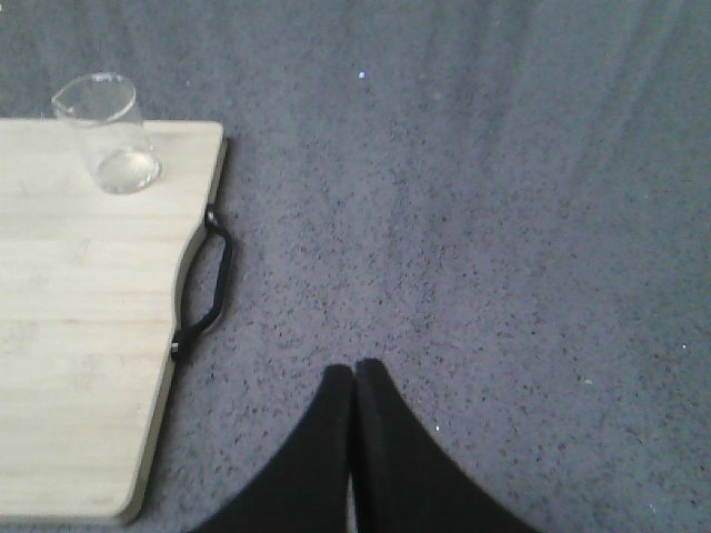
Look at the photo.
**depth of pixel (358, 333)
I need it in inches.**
12.8 inches, roughly.

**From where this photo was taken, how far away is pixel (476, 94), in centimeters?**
Looks like 48.1 centimeters.

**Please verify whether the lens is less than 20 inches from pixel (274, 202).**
Yes.

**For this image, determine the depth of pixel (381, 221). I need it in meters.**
Estimated at 0.384 meters.

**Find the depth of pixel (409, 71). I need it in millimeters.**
The depth is 502 millimeters.

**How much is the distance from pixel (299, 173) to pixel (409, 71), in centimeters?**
Around 16.6 centimeters, point to point.

